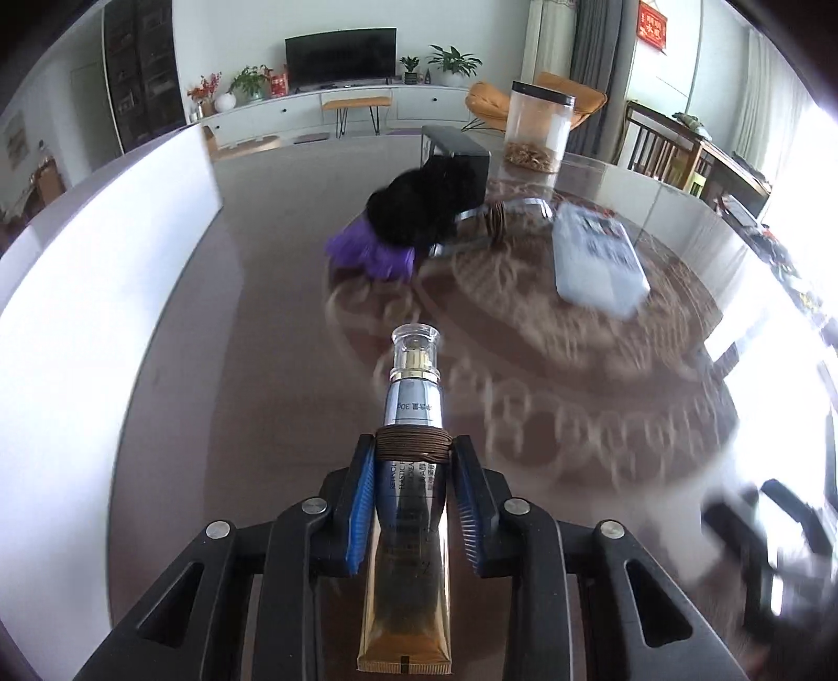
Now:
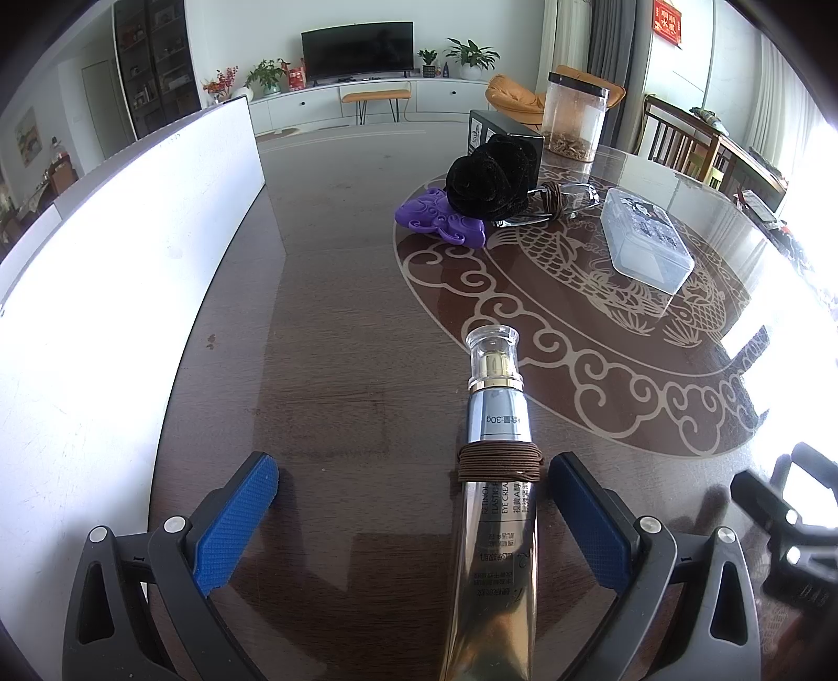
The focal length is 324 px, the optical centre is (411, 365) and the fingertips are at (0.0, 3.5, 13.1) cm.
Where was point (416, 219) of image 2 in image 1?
[345, 250]
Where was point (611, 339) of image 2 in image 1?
[541, 370]
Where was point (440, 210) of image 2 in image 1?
[369, 240]
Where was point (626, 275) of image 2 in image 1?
[570, 298]
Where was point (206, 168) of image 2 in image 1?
[154, 205]
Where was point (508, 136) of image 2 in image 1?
[447, 157]
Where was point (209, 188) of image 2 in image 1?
[158, 224]
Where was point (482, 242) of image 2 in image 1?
[410, 271]
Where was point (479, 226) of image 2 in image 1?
[409, 253]
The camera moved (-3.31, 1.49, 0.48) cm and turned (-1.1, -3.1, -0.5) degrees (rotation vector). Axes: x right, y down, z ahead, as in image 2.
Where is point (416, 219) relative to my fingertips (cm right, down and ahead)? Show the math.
Match in image 1: (345, 250)
Lens distortion: too large to triangulate
Estimated depth ≈ 18.8 cm
Right of the camera ≈ 0.3 cm
Down from the camera ≈ -9.1 cm
Offset = (right, down, depth) - fingertips = (0.3, -9.1, 18.8) - (0.0, 3.5, 13.1) = (0.3, -12.6, 5.7) cm
Between the fingers? no
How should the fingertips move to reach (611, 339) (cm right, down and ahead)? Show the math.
Match in image 1: (541, 370)
Lens distortion: too large to triangulate
Estimated depth ≈ 15.4 cm
Right of the camera ≈ 11.0 cm
Down from the camera ≈ -1.4 cm
Offset = (right, down, depth) - fingertips = (11.0, -1.4, 15.4) - (0.0, 3.5, 13.1) = (11.0, -4.9, 2.3) cm
Between the fingers? no
